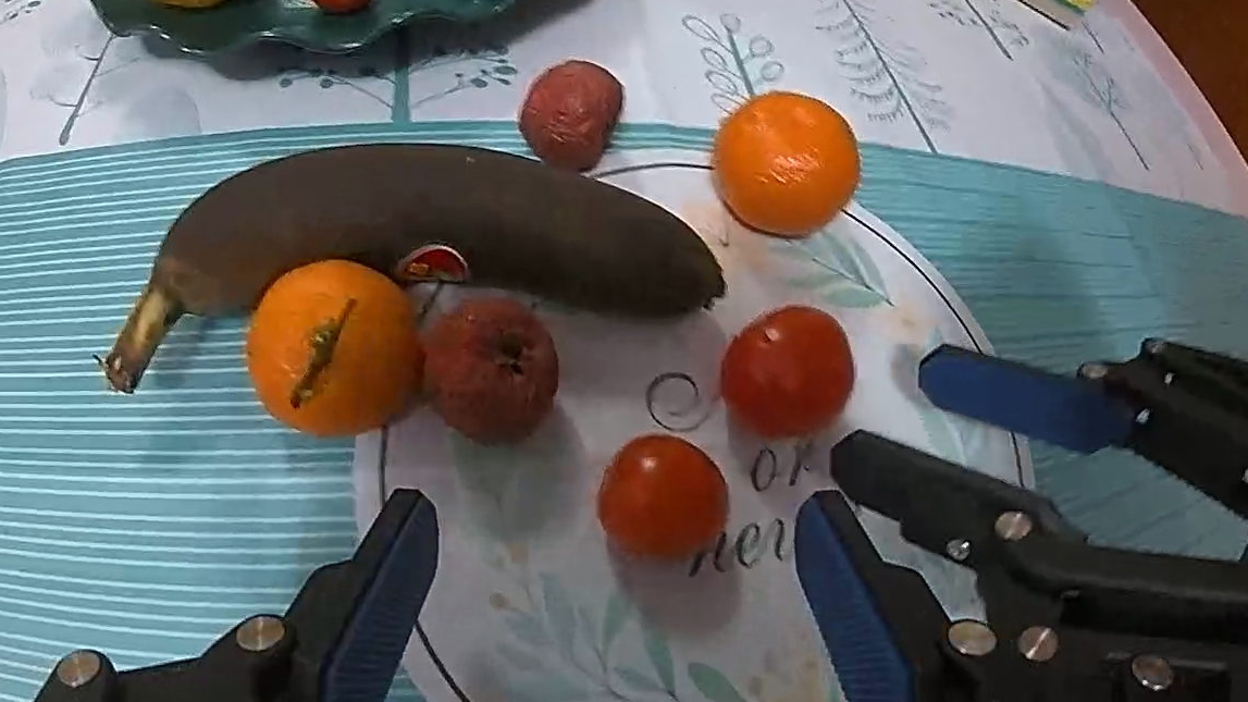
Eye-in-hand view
Viewing this photo on a small screen that starts at the top and scrolls down, which of the smaller tomato at x=662, y=494 or the larger tomato at x=787, y=369 comes into view last?
[A] the larger tomato
[B] the smaller tomato
Answer: B
Trimming the picture strip by strip from its top, does the smaller tomato at x=662, y=494 survive longer than the larger tomato at x=787, y=369?
[A] no
[B] yes
Answer: B
If this photo were flipped vertically, top to bottom, would the blackened banana be on the right or left side of the larger tomato at x=787, y=369?
[A] right
[B] left
Answer: B
If x-coordinates increased from the right edge toward the left edge, would the larger tomato at x=787, y=369 have a lower x-coordinate than the blackened banana?
[A] no
[B] yes
Answer: B
